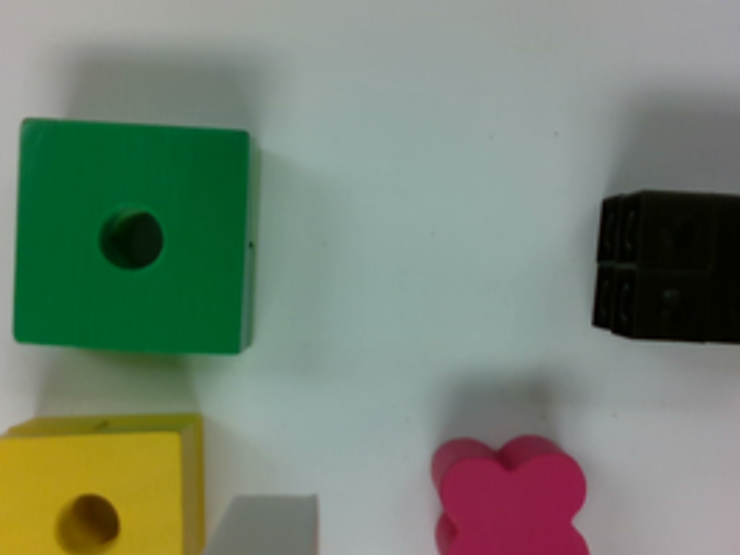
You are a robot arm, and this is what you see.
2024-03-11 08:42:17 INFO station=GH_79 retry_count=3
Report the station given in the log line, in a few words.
Station GH_79
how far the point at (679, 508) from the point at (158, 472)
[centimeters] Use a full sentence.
Going straight from the point at (679, 508) to the point at (158, 472) covers 15.4 cm.
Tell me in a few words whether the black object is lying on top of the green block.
No, they are apart.
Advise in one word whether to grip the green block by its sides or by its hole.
Sides
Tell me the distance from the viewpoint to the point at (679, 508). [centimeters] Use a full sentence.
Measured from the camera, the point at (679, 508) is 26.1 cm away.
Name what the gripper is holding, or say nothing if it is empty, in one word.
Nothing
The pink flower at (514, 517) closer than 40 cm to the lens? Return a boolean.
True
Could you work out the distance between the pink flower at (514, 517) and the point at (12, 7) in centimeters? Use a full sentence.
As the crow flies, the pink flower at (514, 517) to the point at (12, 7) is 20.6 cm.
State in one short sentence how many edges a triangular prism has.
A triangular prism has nine edges.
